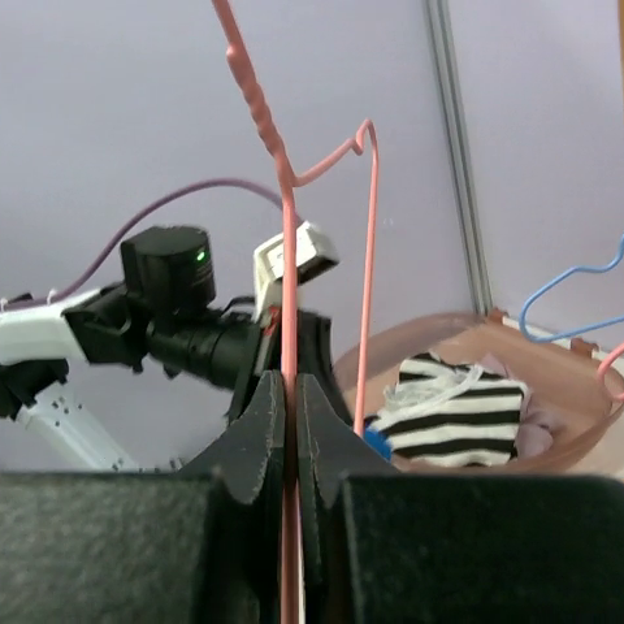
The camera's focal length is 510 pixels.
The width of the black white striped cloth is 19 cm.
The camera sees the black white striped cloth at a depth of 69 cm.
